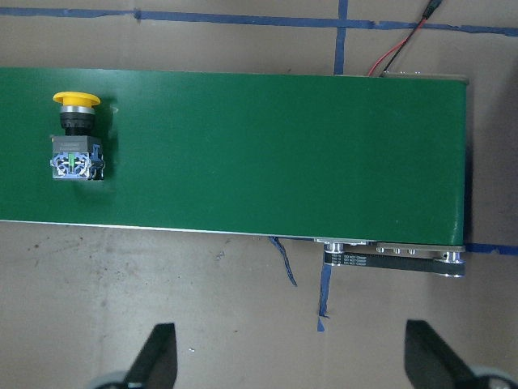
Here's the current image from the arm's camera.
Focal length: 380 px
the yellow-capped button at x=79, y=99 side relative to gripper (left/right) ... left
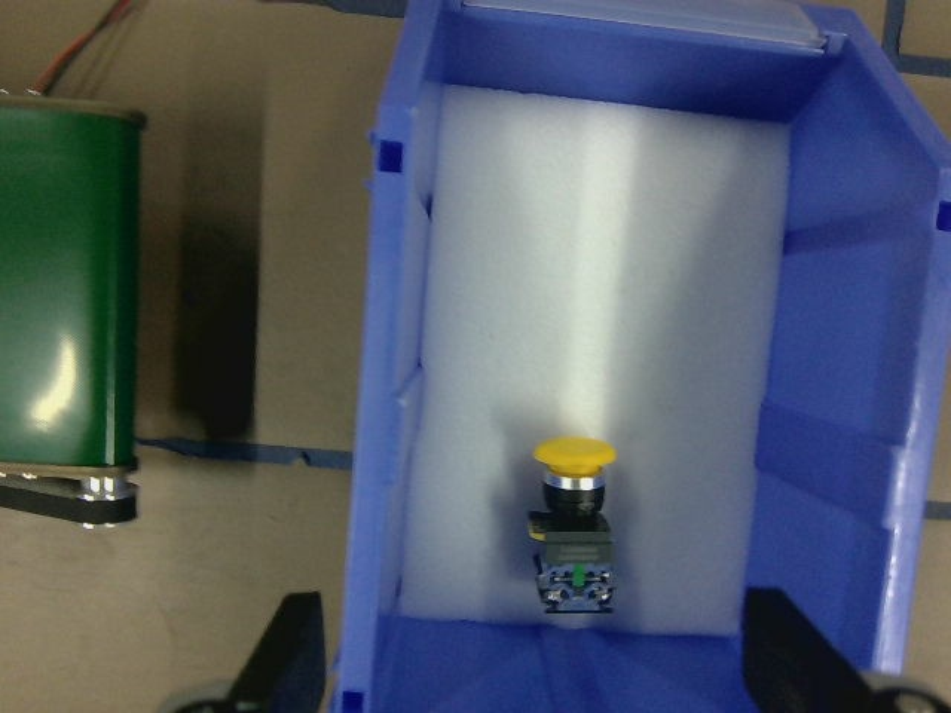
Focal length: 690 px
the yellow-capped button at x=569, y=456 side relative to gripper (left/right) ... right
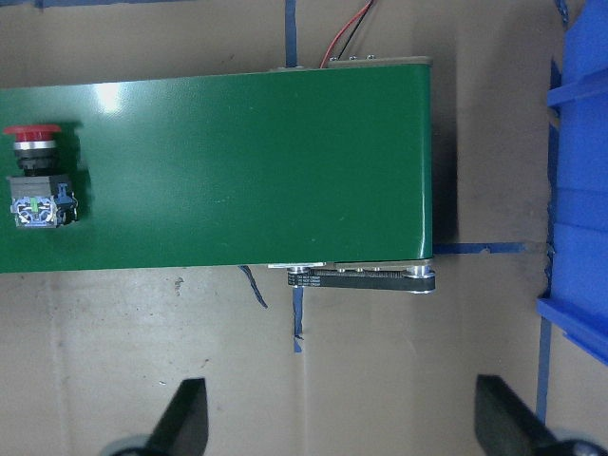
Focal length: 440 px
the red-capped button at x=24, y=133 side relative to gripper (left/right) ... left
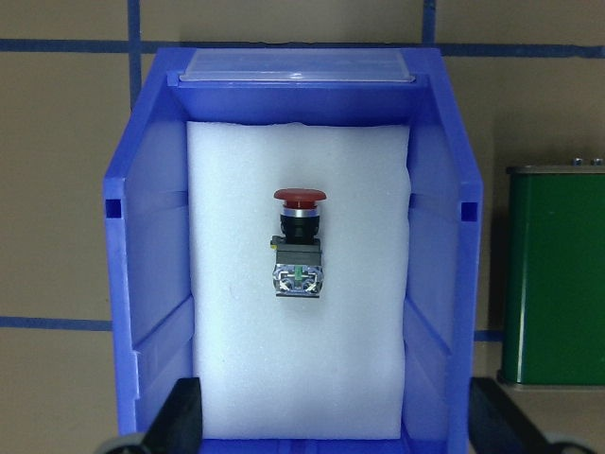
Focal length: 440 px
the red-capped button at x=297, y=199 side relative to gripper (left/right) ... left
